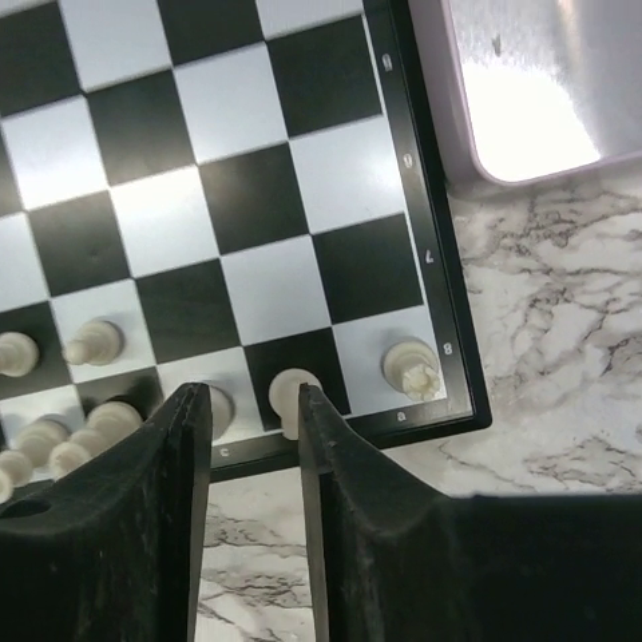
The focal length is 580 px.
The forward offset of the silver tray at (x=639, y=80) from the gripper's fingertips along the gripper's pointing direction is 10.1 cm.
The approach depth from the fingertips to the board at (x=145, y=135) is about 9.1 cm.
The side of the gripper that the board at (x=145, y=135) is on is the left.
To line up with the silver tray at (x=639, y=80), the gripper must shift right.
